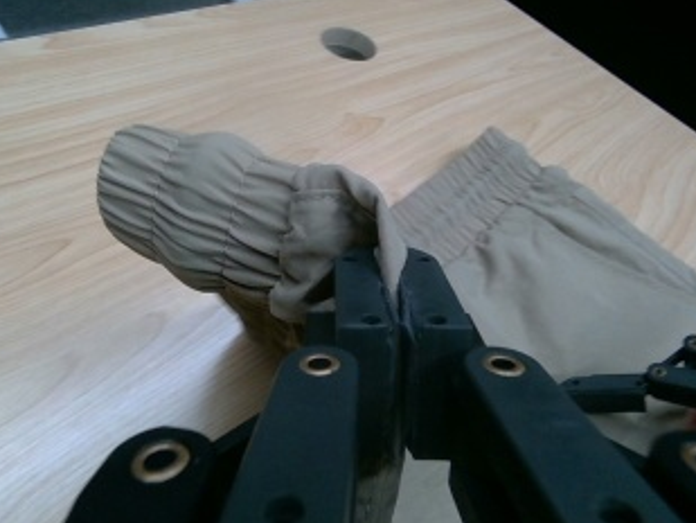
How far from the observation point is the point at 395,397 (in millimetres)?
83

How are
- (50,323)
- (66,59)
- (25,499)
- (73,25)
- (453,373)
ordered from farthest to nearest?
(73,25) > (66,59) > (50,323) > (25,499) > (453,373)

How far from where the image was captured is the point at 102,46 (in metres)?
0.342

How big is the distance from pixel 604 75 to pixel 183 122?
432 mm

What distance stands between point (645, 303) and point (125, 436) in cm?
31.6

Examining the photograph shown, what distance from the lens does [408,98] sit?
397mm

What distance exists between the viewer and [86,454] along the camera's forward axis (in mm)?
192

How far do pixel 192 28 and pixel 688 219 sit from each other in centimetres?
42.1

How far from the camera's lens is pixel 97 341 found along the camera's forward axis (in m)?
0.220

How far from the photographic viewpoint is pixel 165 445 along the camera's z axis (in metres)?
0.060

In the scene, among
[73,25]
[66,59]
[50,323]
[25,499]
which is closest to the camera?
[25,499]

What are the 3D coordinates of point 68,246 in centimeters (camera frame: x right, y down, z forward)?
(-14.2, -0.7, 24.4)

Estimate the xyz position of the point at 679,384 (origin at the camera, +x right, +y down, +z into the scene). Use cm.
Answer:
(14.7, 5.5, 22.1)

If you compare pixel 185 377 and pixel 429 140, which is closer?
pixel 185 377

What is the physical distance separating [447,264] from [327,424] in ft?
0.812

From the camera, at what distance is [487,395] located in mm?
66

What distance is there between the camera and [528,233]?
0.335m

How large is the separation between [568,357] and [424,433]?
0.229m

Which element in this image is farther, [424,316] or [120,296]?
[120,296]

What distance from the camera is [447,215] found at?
0.323m

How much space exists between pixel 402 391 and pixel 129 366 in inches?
6.77

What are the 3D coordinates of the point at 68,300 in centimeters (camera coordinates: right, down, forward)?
(-13.3, 1.9, 22.7)

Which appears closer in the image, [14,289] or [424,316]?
[424,316]
